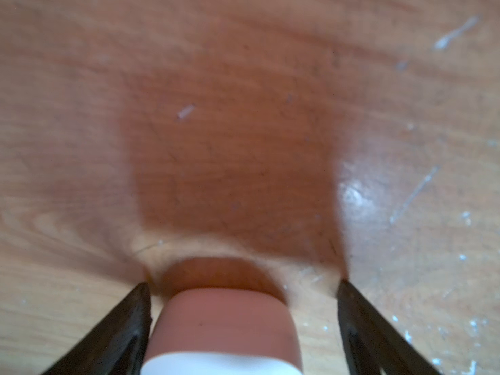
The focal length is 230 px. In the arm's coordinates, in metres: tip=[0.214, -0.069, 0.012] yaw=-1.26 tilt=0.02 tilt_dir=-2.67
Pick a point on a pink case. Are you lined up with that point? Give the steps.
Pink case: pixel (223, 320)
Where the gripper would land: (242, 293)
Gap right in the image ≈ -0.007 m
Gap up in the image ≈ 0.007 m, ignoring height (the point only appears below the landing spot because of the viewpoint)
Image right, in the arm's axes = (cos(yaw), sin(yaw)) = (cos(-1.26), sin(-1.26)) = (0.306, -0.952)
Image up, in the arm's axes = (-sin(yaw), cos(yaw)) = (0.952, 0.306)
Move = gap right * image right + gap up * image up = -0.007 * (0.306, -0.952) + 0.007 * (0.952, 0.306) = (0.005, 0.009) m
Target = tip + move = (0.214, -0.069) + (0.005, 0.009) = (0.219, -0.060) m
Distance to move = sqrt(0.005^2 + 0.009^2) = 0.010 m
Lined up (within 0.02 m)? 0.010 < 0.02, so yes
